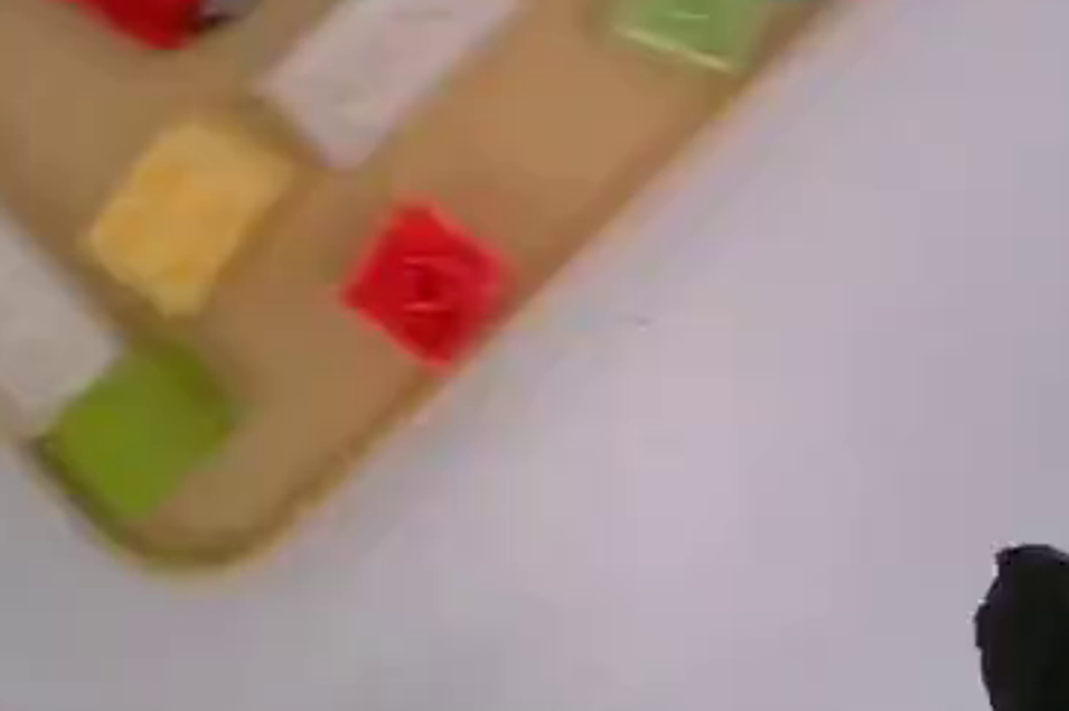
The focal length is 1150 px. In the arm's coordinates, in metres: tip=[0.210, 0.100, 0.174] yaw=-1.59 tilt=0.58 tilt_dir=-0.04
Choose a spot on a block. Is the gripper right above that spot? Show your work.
Block: pixel (206, 182)
Going straight down, the gripper lands at: (424, 431)
Offset right in the image ≈ -0.055 m
Offset up in the image ≈ 0.065 m
Image right, in the arm's axes = (cos(yaw), sin(yaw)) = (cos(-1.59), sin(-1.59)) = (-0.019, -1.000)
Image up, in the arm's axes = (-sin(yaw), cos(yaw)) = (1.000, -0.019)
Move = offset right · image right + offset up · image up = -0.055 · (-0.019, -1.000) + 0.065 · (1.000, -0.019) = (0.066, 0.054) m
Goal = tip + move = (0.210, 0.100) + (0.066, 0.054) = (0.276, 0.154) m
Length of the move = √(0.066² + 0.054²) = 0.085 m
Lined up (within 0.02 m)? 0.085 ≥ 0.02, so no
